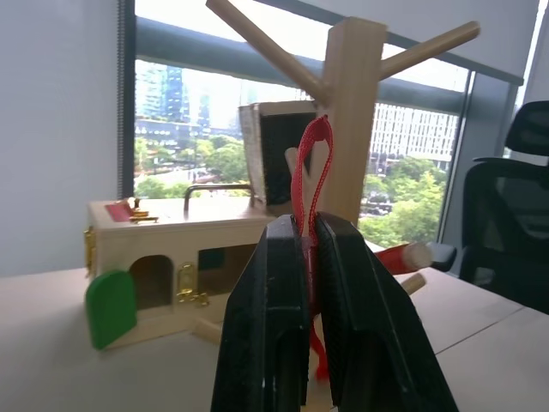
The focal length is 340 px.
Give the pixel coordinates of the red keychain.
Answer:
[310,163]

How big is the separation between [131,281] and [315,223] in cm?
29.7

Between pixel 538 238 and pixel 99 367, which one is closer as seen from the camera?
pixel 99 367

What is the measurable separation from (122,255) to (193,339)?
0.133 m

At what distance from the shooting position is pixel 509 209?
93.5 cm

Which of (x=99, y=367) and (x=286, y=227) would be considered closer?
(x=286, y=227)

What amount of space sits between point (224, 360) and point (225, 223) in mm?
320

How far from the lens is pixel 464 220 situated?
1.017 meters

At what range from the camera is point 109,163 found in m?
0.676

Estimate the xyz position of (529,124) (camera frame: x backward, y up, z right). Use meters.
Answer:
(-0.863, 0.213, 0.659)

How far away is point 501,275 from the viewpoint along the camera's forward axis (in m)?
0.949

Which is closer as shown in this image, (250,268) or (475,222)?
(250,268)

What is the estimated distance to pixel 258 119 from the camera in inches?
14.38

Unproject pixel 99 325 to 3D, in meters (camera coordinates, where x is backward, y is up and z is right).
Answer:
(-0.317, -0.112, -0.165)

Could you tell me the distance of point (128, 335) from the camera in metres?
0.364

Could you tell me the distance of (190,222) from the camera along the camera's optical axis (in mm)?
361

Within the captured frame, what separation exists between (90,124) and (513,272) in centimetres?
110.9

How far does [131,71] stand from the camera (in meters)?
0.692
